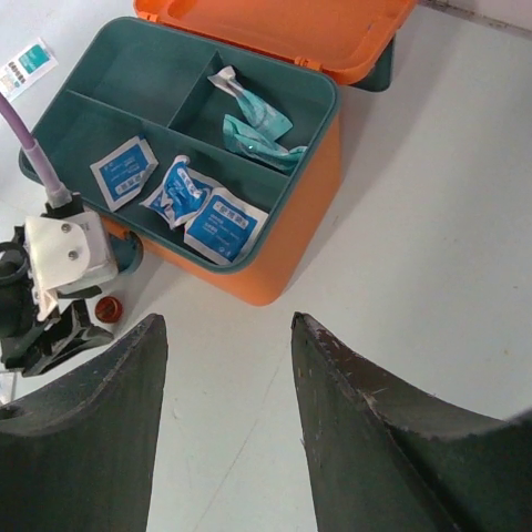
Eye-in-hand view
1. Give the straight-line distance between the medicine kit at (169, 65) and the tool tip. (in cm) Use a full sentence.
The straight-line distance between the gripper tips and the medicine kit at (169, 65) is 30.9 centimeters.
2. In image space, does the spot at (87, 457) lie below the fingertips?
Yes.
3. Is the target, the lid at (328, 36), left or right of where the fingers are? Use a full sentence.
The side of the gripper that the lid at (328, 36) is on is the right.
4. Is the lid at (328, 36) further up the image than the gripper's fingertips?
Yes.
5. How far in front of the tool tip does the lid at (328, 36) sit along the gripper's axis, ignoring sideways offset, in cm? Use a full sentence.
Ignoring sideways offset, the lid at (328, 36) is ahead of the fingertips along the gripper's axis by 30.6 centimeters.
